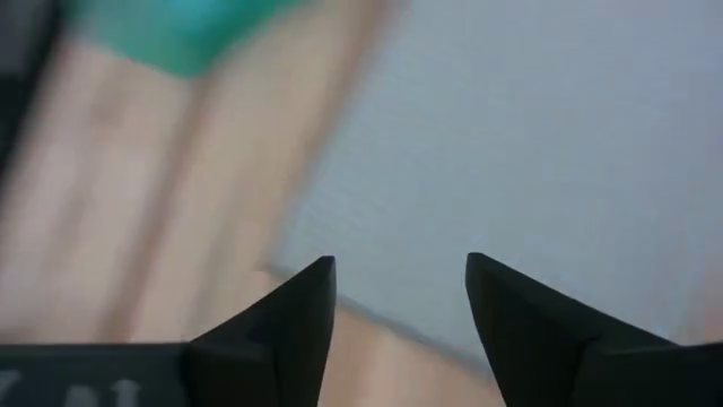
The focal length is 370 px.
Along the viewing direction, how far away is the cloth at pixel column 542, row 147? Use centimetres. 18.8 centimetres
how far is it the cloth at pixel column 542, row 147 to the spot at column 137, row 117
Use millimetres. 317 millimetres
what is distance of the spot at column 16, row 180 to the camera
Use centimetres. 35.8 centimetres
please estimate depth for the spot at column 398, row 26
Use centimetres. 23.6 centimetres
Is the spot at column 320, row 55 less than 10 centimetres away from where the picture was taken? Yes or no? no
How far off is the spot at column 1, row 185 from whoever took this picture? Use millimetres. 352 millimetres
